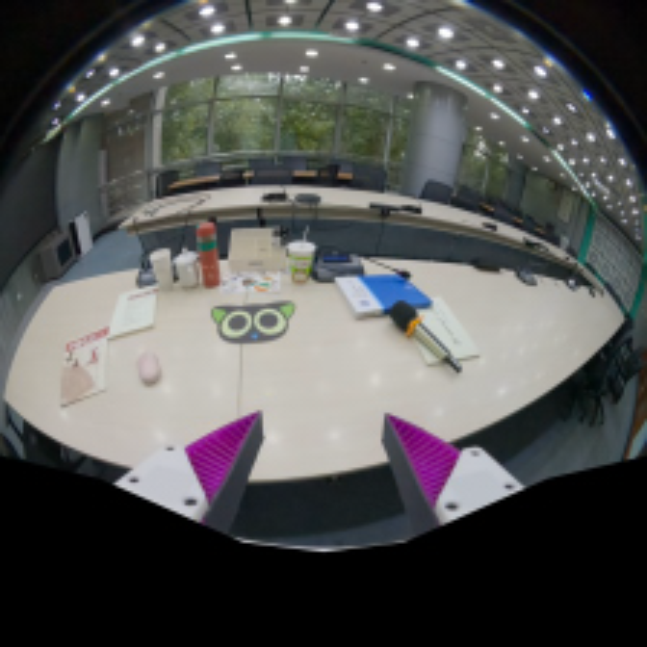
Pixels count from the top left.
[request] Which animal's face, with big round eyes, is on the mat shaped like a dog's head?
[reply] It's a cat's head, not a dog's.
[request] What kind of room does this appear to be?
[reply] A conference room
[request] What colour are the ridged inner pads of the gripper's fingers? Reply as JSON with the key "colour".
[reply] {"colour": "purple"}
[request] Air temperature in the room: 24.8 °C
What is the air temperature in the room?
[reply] 24.8 °C
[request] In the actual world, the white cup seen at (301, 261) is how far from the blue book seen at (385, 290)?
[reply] I'd say 11.6 in.
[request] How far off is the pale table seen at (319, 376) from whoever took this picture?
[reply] Somewhere near 22.3 in.
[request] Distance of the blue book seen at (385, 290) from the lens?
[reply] 32.8 in, roughly.
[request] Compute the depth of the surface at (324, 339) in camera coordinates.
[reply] Maybe 26.1 in.
